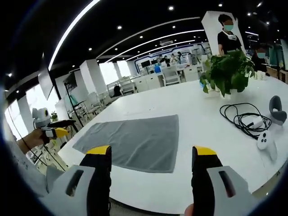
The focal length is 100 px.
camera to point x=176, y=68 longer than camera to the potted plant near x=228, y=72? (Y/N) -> Y
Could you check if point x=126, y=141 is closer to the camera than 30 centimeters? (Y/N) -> N
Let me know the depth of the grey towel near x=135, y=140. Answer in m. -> Maybe 0.433 meters.
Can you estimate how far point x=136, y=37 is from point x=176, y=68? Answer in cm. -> They're about 294.1 centimeters apart.
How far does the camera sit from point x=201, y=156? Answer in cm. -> Maybe 7.5 centimeters.
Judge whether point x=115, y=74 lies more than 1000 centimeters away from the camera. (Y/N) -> N
